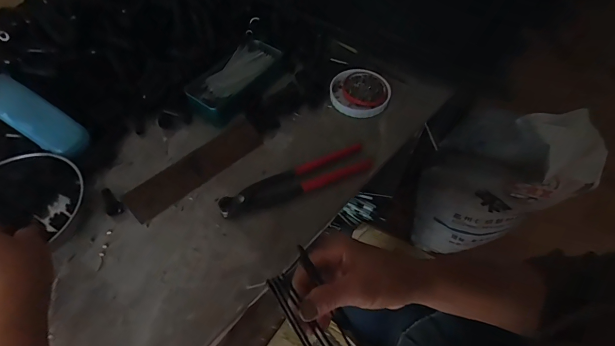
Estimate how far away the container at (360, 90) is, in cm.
52.3
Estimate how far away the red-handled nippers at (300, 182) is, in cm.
43.4
